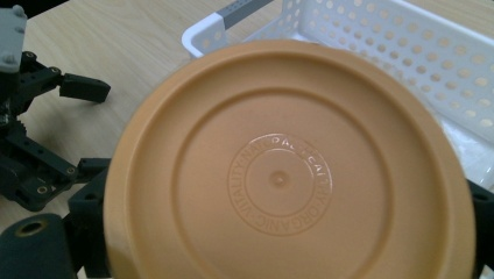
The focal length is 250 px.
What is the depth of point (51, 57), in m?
0.31
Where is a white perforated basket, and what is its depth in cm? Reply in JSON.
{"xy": [435, 55], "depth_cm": 22.4}
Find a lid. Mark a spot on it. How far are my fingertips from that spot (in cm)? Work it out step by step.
Where the fingertips would meet: at (266, 154), depth ≈ 11.2 cm
Lid: at (286, 176), depth ≈ 7.4 cm
Ahead = object depth - fingertip depth = 7.4 - 11.2 = -3.8 cm
Right of the fingertips ≈ 0.3 cm
Down from the fingertips ≈ 0.4 cm
Total distance = sqrt(ahead^2 + right^2 + down^2) = sqrt((-3.8)^2 + 0.3^2 + 0.4^2) = 3.8 cm
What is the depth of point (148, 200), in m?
0.07
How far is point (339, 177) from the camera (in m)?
0.07
